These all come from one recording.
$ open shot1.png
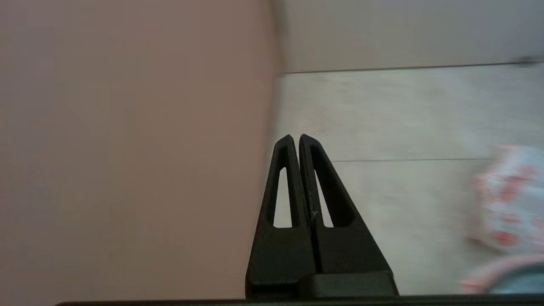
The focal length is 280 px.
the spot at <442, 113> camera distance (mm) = 1002
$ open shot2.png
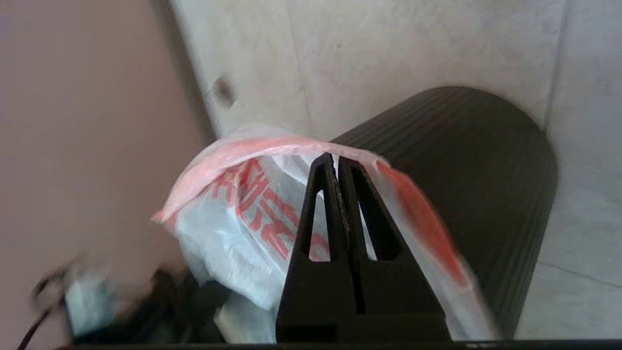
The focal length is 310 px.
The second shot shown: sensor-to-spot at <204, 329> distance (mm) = 270
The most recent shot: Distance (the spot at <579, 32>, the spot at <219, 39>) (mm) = 504
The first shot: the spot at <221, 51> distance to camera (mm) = 532
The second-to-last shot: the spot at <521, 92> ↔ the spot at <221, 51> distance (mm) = 1120
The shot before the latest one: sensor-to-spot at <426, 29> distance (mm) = 1036
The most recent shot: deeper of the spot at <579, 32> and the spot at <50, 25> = spot at <50, 25>
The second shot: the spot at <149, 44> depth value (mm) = 584
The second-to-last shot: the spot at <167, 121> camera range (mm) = 347
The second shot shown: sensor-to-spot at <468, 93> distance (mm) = 303
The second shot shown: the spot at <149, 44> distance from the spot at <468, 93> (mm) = 563
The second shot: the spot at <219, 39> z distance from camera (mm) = 554
